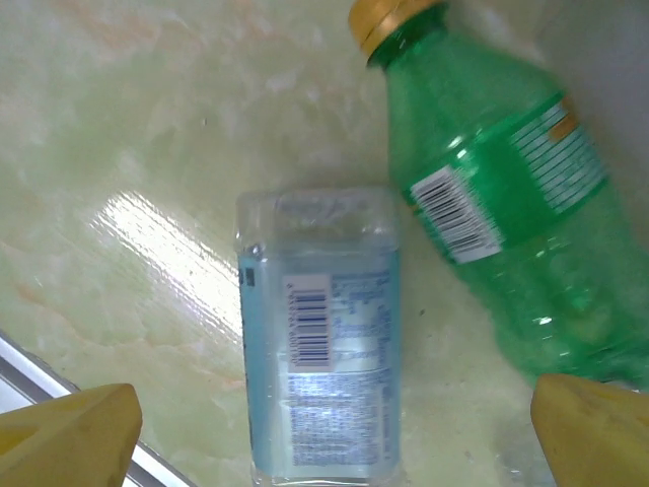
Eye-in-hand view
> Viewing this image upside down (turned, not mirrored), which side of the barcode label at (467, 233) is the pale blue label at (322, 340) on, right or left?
right
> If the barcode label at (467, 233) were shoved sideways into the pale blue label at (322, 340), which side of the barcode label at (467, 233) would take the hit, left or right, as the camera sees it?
left
